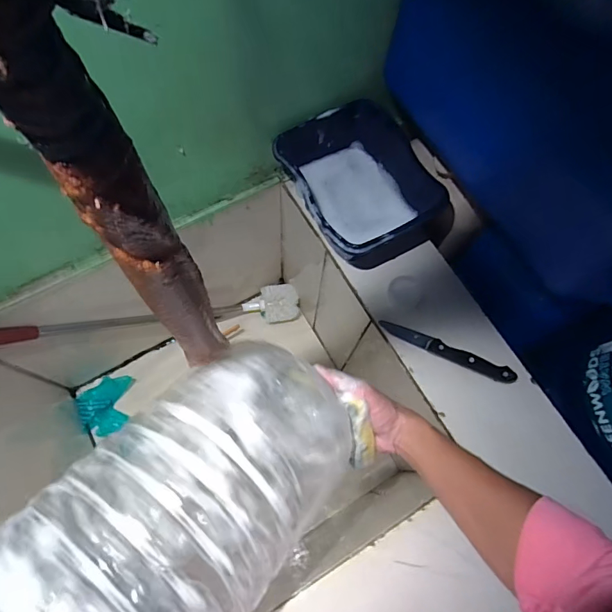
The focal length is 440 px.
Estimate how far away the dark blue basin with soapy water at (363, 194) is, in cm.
59.6
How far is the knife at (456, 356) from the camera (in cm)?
55.8
